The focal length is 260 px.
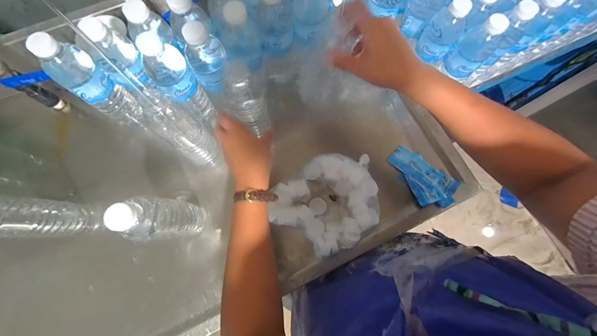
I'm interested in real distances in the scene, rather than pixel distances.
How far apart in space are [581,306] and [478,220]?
4.395 ft

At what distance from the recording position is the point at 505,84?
1175 millimetres

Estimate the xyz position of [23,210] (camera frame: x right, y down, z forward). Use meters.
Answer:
(-0.442, 0.069, 0.415)

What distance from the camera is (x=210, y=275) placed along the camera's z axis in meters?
0.467

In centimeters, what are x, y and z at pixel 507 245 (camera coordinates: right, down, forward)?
(102.8, 38.3, 127.3)

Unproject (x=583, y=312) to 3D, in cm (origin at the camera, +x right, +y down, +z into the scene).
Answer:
(20.7, 10.5, 18.8)

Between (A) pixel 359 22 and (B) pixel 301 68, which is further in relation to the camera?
(B) pixel 301 68

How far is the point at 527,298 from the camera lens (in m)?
0.207

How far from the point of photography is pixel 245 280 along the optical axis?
0.318 meters

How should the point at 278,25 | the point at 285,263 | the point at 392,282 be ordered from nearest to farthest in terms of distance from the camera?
the point at 392,282 < the point at 278,25 < the point at 285,263

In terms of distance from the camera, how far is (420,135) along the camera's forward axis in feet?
1.739

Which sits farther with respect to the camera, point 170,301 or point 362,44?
point 170,301

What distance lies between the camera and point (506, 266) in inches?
9.98

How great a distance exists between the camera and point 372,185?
48.6cm

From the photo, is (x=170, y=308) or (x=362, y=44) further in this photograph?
(x=170, y=308)

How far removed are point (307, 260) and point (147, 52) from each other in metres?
0.458

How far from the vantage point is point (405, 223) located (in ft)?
1.589

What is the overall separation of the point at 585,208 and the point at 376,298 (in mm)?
218

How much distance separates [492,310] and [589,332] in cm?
5.1

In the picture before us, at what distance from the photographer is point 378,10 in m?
0.441

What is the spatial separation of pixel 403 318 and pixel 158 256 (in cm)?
42.7

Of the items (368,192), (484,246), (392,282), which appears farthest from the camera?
(484,246)

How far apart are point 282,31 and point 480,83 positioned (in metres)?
0.495
